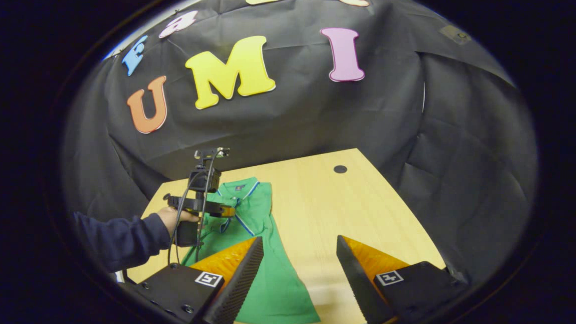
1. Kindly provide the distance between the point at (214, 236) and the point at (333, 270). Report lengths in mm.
About 351 millimetres.
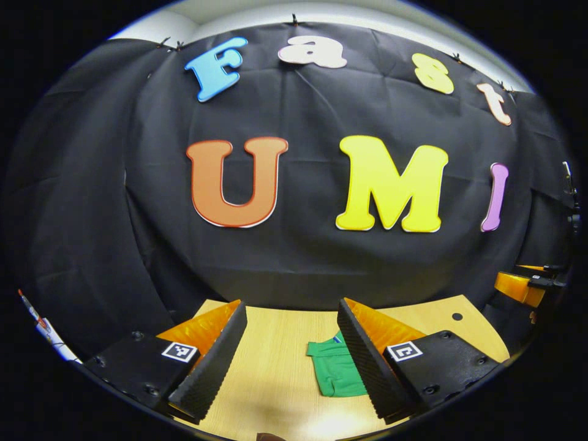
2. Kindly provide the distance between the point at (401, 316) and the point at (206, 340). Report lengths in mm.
About 661 millimetres.
